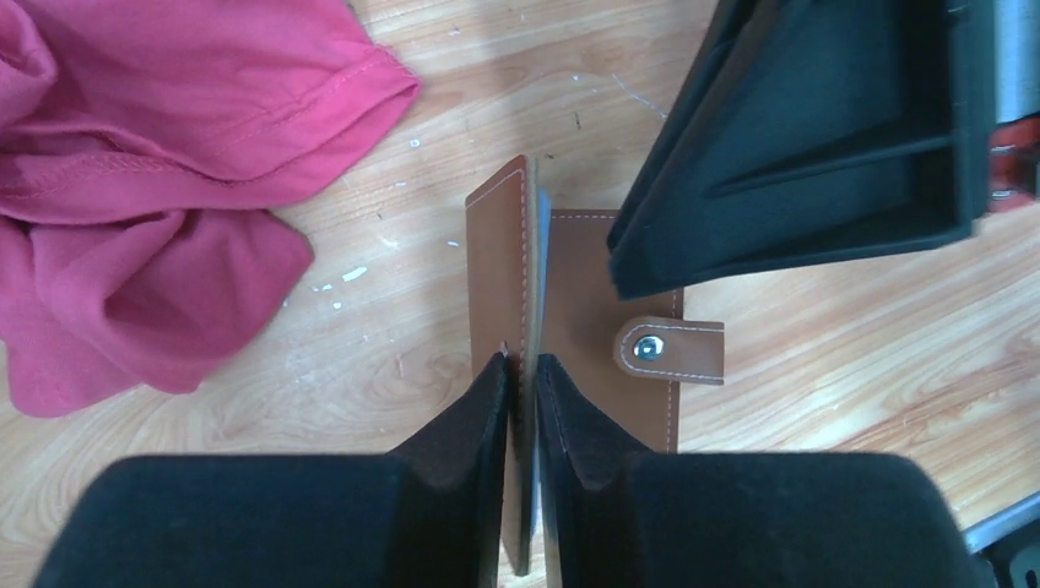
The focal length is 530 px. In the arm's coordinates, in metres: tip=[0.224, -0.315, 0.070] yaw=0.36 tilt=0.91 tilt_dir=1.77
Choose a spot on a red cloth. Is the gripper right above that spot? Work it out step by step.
Red cloth: pixel (193, 110)
Where the gripper would land: (526, 365)
Error right in the image ≈ -0.107 m
Error up in the image ≈ 0.081 m
Image right, in the arm's axes = (cos(yaw), sin(yaw)) = (cos(0.36), sin(0.36)) = (0.936, 0.352)
Image up, in the arm's axes = (-sin(yaw), cos(yaw)) = (-0.352, 0.936)
Move = error right × image right + error up × image up = -0.107 × (0.936, 0.352) + 0.081 × (-0.352, 0.936) = (-0.129, 0.038) m
New position = tip + move = (0.224, -0.315) + (-0.129, 0.038) = (0.095, -0.277) m
Distance to move = √((-0.129)² + 0.038²) = 0.134 m
Lined up (within 0.02 m)? 0.134 ≥ 0.02, so no
